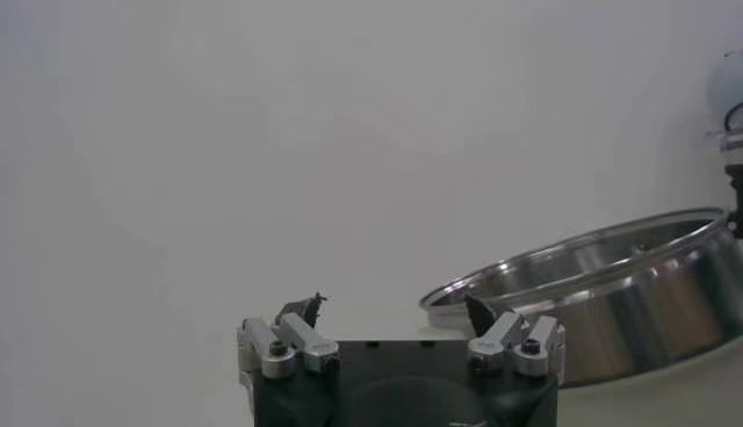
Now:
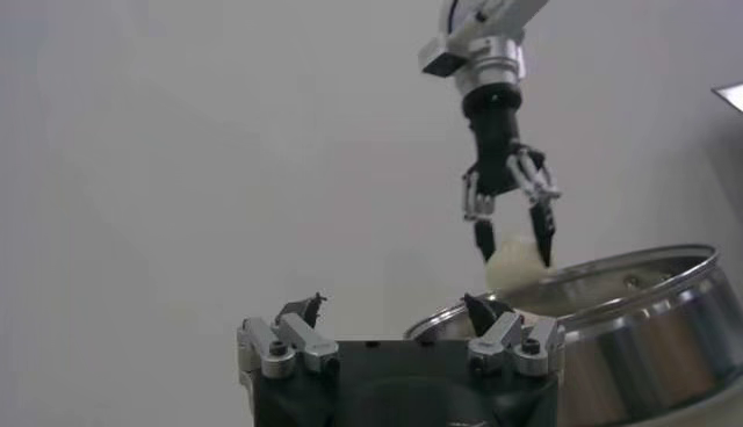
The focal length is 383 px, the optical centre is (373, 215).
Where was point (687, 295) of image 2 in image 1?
[695, 254]
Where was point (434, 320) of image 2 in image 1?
[447, 289]
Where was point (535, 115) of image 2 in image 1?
[543, 82]
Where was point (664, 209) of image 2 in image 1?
[674, 174]
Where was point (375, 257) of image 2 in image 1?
[385, 229]
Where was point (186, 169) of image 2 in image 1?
[195, 149]
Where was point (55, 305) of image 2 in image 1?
[78, 285]
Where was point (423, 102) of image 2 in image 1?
[428, 73]
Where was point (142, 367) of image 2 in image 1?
[164, 341]
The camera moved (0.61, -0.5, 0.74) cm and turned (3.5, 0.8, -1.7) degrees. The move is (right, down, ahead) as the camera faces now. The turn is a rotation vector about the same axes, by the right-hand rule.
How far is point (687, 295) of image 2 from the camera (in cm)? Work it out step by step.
Same point in image 1: (695, 254)
Lens distortion: small
Corrected for the turn = (695, 254) rotated by (-3.5, -0.8, 1.7) degrees = (687, 287)
Parallax in y = 287 - 295 = -8 px, too small to triangulate
Depth ≈ 26.2 cm
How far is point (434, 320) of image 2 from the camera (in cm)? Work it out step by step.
Same point in image 1: (447, 289)
Lens distortion: small
Corrected for the turn = (447, 289) rotated by (-3.5, -0.8, 1.7) degrees = (440, 315)
Parallax in x = 440 - 434 = 6 px, too small to triangulate
Depth ≈ 44.4 cm
